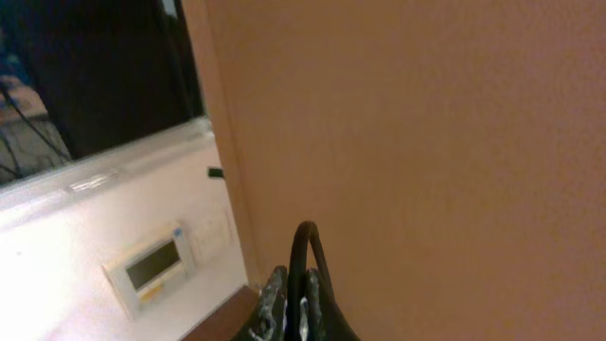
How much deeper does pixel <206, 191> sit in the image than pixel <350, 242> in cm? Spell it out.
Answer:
eleven centimetres
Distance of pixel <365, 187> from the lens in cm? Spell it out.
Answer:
thirty-seven centimetres
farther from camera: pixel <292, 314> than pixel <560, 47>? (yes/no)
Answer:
no
